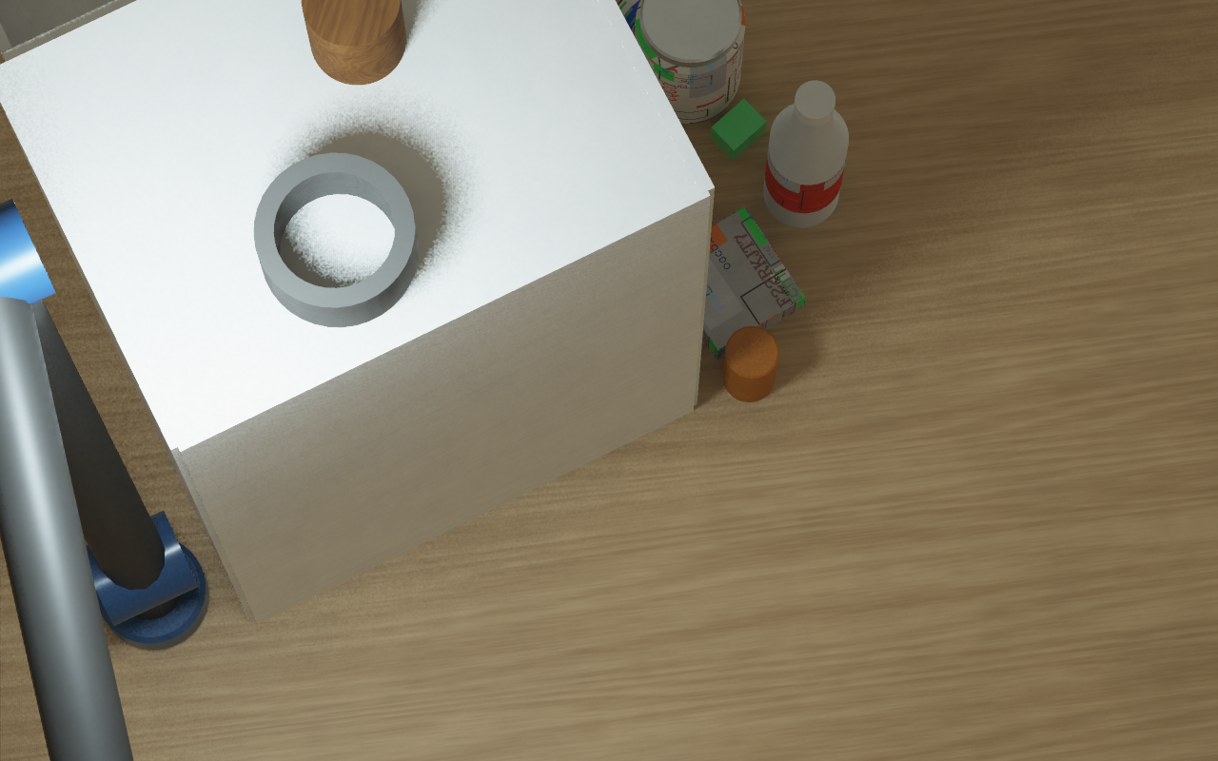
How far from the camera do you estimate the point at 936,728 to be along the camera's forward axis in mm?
3107

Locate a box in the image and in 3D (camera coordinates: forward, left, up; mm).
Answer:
(744, 282), at (3164, -105, 76)

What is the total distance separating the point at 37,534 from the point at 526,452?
2.114 feet

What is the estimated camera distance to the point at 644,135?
2620 millimetres

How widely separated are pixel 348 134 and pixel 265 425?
0.195 m

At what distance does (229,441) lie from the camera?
102.47 inches

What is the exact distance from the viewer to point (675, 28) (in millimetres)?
3091

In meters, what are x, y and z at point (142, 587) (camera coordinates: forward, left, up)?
(2.993, 0.343, -0.152)

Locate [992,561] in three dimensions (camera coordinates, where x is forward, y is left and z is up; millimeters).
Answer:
(3139, -295, -140)

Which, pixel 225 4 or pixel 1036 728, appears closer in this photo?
pixel 225 4

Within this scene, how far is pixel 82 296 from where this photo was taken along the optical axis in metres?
3.192

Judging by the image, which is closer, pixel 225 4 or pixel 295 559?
pixel 225 4

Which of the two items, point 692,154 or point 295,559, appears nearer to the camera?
point 692,154

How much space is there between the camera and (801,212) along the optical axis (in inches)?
124.59

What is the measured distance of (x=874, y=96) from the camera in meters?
3.232

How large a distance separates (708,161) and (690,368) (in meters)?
0.251

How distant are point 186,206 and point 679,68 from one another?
23.76 inches

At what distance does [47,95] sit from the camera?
2627 millimetres
